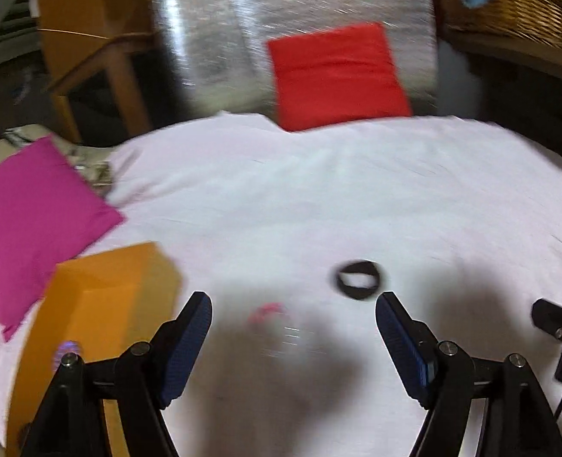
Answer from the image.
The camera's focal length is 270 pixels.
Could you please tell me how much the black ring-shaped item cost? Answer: I'm sorry, but the photo gives no indication of what it cost.
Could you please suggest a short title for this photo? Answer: Gripper above a cloth-covered surface
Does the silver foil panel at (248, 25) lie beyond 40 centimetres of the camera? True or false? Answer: True
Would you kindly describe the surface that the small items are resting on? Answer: They are resting on a broad, flat surface covered with a pale, whitish cloth.
